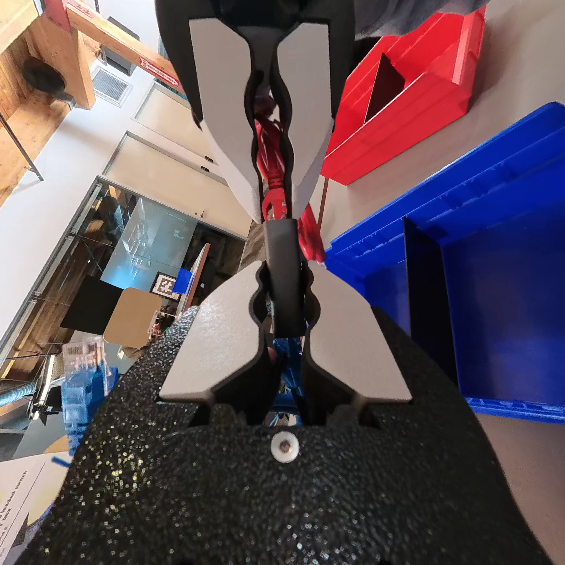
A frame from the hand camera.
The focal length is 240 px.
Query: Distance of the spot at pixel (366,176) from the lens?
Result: 524 mm.
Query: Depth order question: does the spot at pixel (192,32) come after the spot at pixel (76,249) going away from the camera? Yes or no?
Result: No.
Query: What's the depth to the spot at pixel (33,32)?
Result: 2754 mm.
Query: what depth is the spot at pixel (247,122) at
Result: 116 mm.
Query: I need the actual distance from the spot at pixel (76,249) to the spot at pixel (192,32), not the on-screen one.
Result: 4349 mm.
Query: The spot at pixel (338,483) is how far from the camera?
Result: 45 mm.
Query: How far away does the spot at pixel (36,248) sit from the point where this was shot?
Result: 2990 mm.
